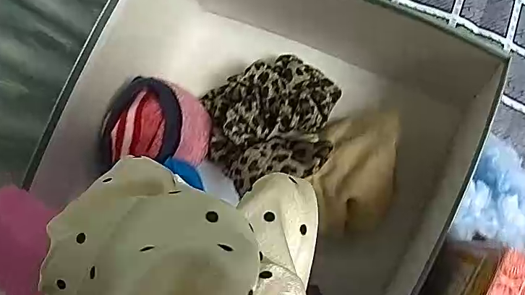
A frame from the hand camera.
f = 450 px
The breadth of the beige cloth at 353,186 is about 3.9 centimetres.
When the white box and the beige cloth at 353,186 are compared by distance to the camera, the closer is the beige cloth.
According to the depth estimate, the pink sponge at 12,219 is 16.0 centimetres from the camera.
